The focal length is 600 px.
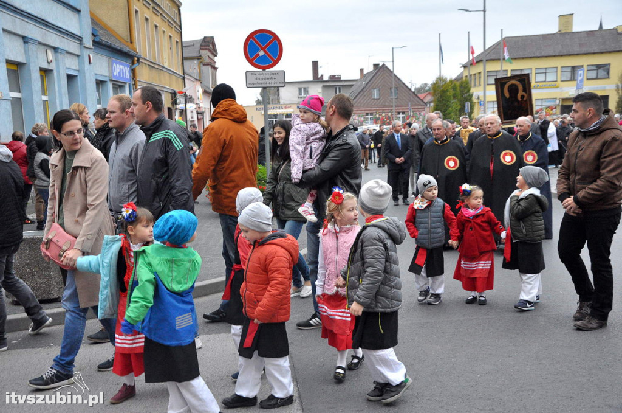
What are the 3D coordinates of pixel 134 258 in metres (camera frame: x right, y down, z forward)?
(-1.14, 0.34, 3.87)

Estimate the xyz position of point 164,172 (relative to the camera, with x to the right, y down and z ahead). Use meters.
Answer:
(-1.22, -0.28, 5.01)

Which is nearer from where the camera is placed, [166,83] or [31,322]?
[31,322]

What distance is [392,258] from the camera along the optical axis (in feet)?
13.9

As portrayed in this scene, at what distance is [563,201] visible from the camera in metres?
5.69

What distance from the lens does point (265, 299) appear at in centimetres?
394

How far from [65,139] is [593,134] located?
4601 millimetres

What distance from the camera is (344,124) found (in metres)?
5.36

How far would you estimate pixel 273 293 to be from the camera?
3.92 meters

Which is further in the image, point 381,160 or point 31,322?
point 381,160

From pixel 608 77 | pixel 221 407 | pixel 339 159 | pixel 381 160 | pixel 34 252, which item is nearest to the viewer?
pixel 221 407

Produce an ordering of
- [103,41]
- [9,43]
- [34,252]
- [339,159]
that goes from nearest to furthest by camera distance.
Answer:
[339,159] → [34,252] → [9,43] → [103,41]

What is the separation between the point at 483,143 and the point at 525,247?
3429 mm

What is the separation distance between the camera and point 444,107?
57875 mm

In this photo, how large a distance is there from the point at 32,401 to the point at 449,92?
189ft

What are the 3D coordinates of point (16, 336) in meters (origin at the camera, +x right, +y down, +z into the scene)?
(-2.93, 1.29, 5.95)

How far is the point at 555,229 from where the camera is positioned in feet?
36.2

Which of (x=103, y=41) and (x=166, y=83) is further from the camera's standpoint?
(x=166, y=83)

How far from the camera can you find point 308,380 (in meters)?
4.65

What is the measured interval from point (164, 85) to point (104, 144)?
2881 cm

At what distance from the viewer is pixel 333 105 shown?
5.31 meters

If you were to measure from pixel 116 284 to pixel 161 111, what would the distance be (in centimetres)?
168

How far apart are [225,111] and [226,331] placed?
213 centimetres
